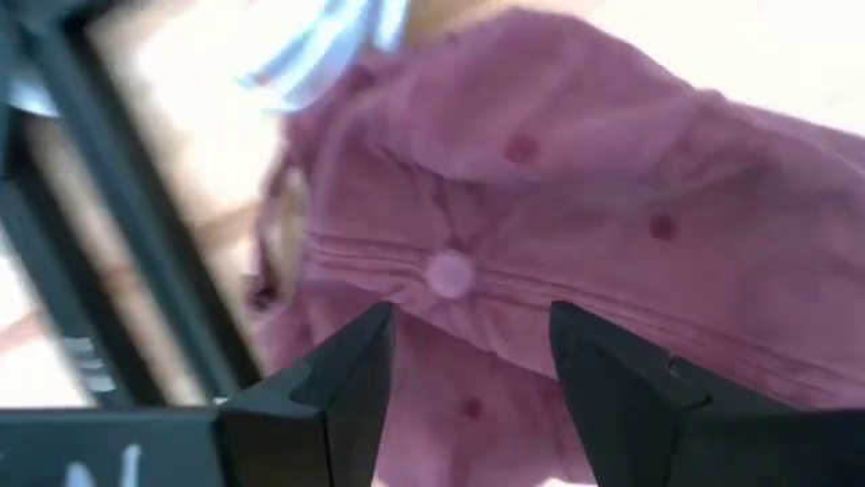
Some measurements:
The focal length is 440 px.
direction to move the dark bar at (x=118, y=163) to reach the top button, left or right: right
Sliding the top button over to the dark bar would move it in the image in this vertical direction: up.
